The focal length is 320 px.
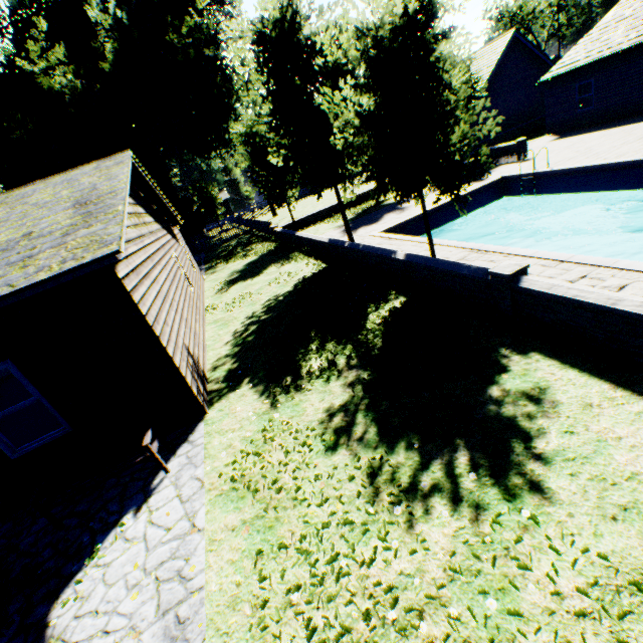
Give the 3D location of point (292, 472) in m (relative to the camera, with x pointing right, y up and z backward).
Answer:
(-0.40, -2.11, -4.49)

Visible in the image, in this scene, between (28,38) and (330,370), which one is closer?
(330,370)

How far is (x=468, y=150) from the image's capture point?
23.9ft

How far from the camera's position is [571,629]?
238 cm

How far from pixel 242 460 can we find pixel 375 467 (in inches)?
85.4

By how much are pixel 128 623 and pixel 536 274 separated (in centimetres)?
866

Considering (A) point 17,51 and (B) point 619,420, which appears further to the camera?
(A) point 17,51

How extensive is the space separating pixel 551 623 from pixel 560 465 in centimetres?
145

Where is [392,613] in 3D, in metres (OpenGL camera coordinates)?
(0.61, -2.52, -2.78)

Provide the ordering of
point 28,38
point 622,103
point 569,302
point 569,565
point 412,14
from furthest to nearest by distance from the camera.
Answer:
1. point 28,38
2. point 622,103
3. point 412,14
4. point 569,302
5. point 569,565

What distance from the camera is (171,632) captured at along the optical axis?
3273 millimetres

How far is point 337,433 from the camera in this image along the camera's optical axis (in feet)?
16.0

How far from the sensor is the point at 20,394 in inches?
478

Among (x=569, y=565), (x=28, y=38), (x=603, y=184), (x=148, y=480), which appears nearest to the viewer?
(x=569, y=565)

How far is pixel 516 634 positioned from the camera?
8.02 feet

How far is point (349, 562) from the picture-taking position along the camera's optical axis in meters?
3.28

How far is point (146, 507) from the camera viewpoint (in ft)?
16.0

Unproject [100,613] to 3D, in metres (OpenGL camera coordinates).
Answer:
(-2.53, -3.35, -3.70)

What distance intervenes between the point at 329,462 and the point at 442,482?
59.3 inches

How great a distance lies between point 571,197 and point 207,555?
57.8 ft

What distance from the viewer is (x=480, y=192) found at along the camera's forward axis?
16.2 metres

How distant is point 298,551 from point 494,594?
1880mm
